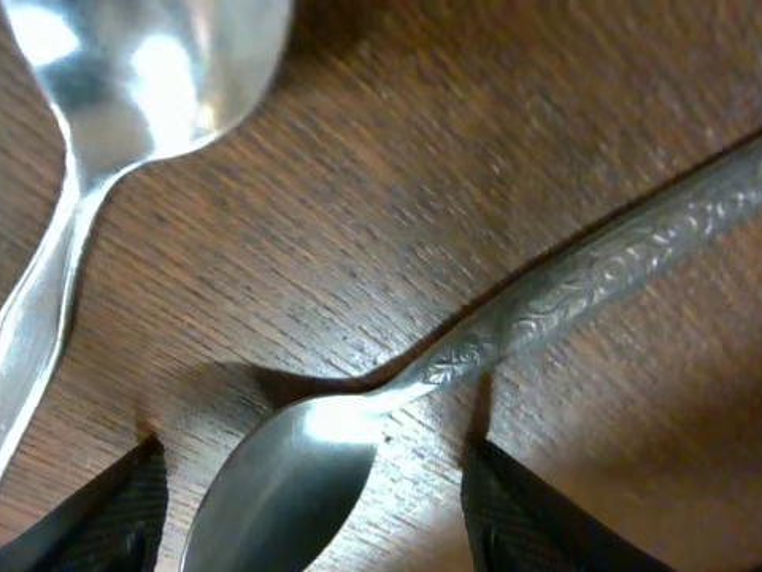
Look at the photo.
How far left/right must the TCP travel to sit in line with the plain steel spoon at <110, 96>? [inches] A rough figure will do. 1 inch to the left.
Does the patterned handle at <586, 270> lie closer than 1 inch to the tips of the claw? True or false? False.
